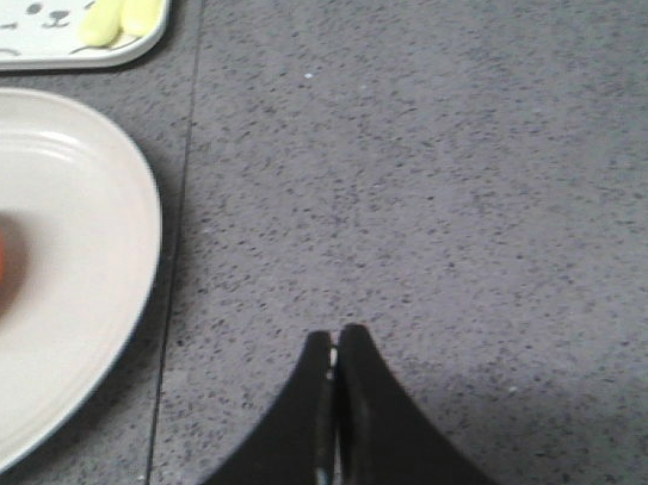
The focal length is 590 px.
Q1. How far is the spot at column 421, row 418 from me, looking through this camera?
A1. 8 centimeters

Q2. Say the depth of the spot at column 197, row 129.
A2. 31 centimeters

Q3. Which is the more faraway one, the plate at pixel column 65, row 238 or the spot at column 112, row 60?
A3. the spot at column 112, row 60

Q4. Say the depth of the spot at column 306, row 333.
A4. 25 centimeters

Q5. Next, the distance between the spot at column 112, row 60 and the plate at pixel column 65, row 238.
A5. 11 centimeters

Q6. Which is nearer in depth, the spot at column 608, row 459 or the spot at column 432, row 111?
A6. the spot at column 608, row 459

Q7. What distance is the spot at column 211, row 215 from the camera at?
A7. 28 centimeters

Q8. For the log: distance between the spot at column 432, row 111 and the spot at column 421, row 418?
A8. 25 centimeters

